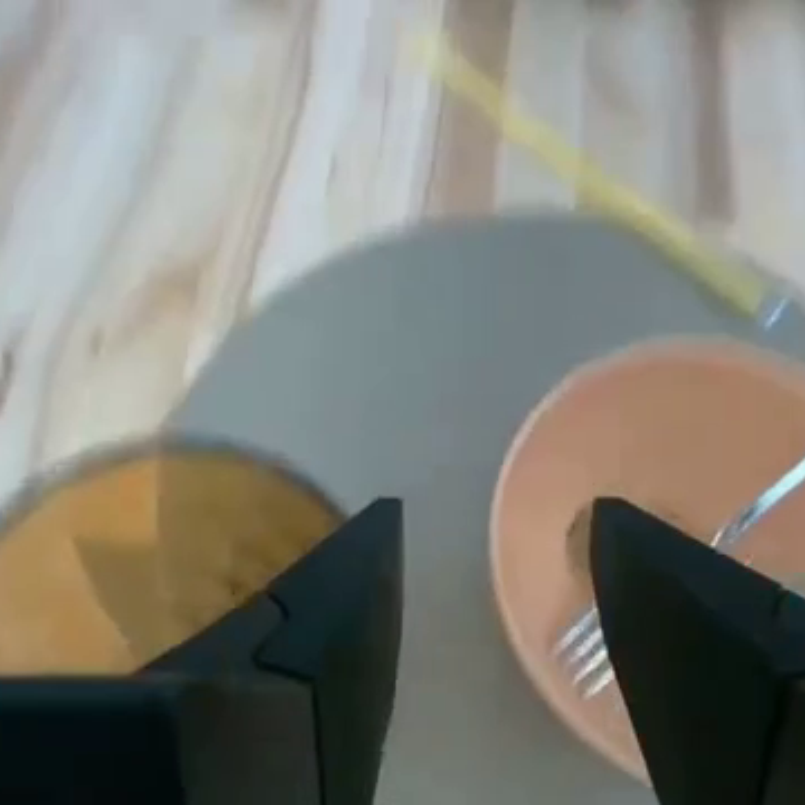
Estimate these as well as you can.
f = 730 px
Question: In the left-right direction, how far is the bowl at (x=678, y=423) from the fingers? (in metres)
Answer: It's 0.083 m to the right.

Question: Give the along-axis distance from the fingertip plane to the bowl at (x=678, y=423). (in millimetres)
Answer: 167 mm ahead.

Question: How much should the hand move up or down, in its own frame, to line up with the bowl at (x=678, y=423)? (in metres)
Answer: Shift 0.046 m down.

